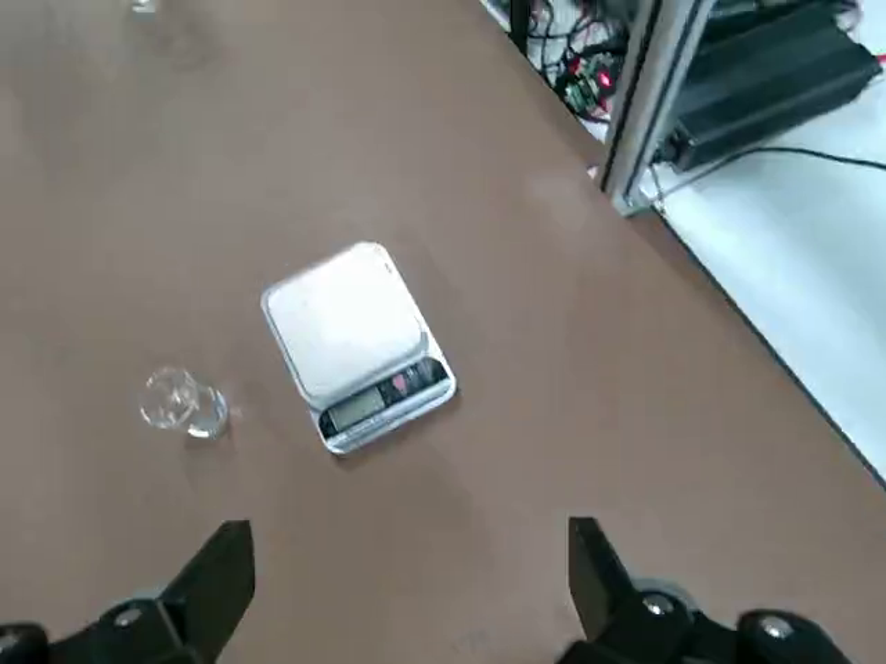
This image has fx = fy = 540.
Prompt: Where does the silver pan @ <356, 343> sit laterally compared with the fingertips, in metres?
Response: Left 0.084 metres.

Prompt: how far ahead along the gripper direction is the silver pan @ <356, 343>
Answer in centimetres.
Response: Approx. 40.1 centimetres.

